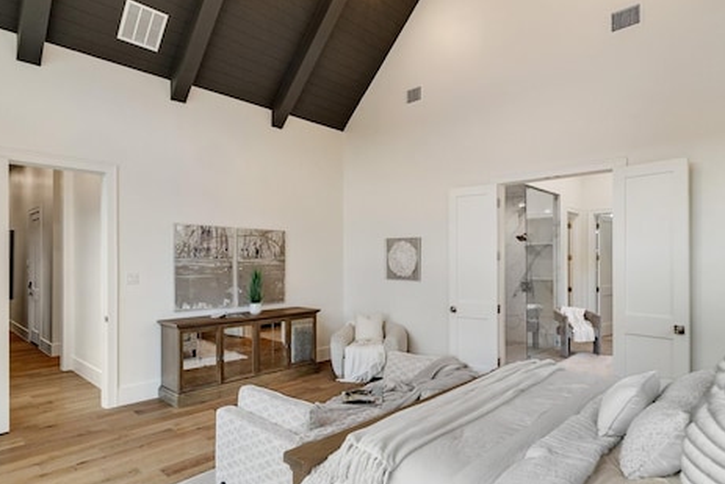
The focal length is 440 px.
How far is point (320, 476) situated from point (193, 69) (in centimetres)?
418

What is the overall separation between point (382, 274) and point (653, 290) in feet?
10.2

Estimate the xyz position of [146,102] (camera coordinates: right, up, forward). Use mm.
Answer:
(-2226, 1427, 4475)

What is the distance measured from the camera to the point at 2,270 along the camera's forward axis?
3495 mm

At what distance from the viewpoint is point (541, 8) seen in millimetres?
4624

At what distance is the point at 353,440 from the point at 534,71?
4348 millimetres

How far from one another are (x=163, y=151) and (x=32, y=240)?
422 centimetres

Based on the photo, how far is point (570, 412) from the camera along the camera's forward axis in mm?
2107

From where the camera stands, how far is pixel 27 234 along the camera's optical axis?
7.30 meters

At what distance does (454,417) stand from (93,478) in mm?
2485

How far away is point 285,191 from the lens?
574 centimetres

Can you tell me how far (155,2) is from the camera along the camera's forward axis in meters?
4.06

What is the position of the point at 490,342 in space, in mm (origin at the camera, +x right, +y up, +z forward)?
(1415, -1115, 4837)

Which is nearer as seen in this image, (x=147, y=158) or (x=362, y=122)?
(x=147, y=158)

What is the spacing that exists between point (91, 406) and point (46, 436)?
693 mm

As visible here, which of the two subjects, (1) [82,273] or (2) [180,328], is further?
(1) [82,273]

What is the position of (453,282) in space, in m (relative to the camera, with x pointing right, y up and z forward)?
(1.07, -0.49, 5.18)

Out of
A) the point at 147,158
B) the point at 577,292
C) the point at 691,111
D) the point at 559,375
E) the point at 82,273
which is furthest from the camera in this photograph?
the point at 577,292

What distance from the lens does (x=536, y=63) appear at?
15.3 ft

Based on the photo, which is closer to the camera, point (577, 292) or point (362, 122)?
point (362, 122)

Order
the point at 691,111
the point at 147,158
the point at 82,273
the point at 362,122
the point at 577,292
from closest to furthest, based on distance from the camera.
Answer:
1. the point at 691,111
2. the point at 147,158
3. the point at 82,273
4. the point at 362,122
5. the point at 577,292

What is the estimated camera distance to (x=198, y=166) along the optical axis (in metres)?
4.87

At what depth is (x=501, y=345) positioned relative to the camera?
483 centimetres
